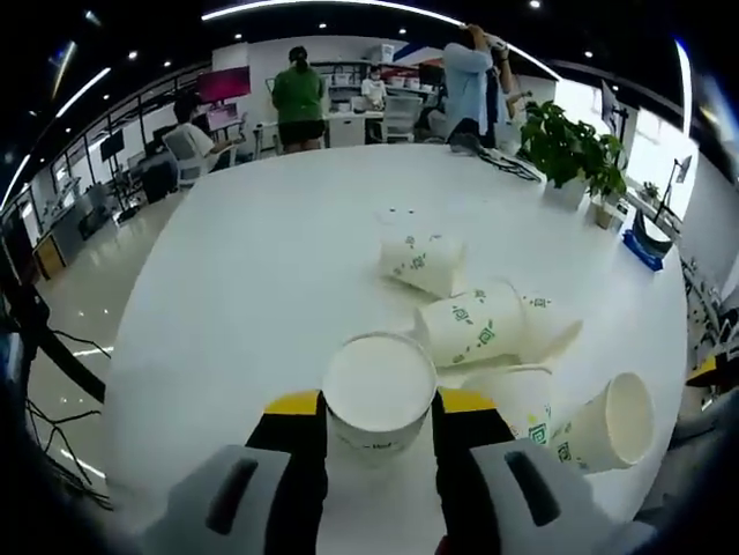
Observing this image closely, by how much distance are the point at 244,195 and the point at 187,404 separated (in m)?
0.482

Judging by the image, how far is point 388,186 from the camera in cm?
52.5

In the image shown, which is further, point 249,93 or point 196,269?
point 249,93

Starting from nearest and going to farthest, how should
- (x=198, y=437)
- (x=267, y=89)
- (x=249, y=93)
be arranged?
1. (x=198, y=437)
2. (x=249, y=93)
3. (x=267, y=89)

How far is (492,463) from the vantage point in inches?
1.87

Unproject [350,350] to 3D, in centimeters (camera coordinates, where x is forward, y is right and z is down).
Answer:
(10.7, -1.1, 3.2)

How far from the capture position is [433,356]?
0.611ft

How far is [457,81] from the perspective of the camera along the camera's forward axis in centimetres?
95.8

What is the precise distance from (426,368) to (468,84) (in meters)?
1.444

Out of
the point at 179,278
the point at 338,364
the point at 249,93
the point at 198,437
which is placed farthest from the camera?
the point at 249,93

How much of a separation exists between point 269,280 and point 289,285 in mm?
29

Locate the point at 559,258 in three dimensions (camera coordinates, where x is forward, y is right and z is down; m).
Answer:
(0.350, 0.331, -0.037)

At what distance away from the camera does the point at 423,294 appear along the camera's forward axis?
27.8 cm

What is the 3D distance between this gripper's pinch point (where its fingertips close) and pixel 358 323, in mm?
122

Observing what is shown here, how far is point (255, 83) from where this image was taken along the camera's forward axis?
2634 millimetres

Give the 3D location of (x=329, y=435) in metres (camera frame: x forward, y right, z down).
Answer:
(0.159, -0.035, 0.120)

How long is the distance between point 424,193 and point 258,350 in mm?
447

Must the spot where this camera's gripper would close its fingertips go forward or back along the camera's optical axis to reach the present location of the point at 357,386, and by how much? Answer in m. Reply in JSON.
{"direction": "back", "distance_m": 0.031}

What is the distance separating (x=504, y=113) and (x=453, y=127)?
38.1 cm

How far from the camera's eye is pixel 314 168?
2.077 ft

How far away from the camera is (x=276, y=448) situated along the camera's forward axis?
61 mm

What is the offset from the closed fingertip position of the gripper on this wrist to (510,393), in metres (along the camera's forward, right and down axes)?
(0.001, 0.088, 0.022)

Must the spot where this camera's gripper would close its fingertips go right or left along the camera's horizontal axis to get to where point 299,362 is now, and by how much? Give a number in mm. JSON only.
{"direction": "left", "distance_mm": 67}

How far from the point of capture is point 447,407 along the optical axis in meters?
0.085

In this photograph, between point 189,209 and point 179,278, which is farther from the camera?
point 189,209

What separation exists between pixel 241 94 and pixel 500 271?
8.990ft

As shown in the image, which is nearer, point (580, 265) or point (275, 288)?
point (275, 288)
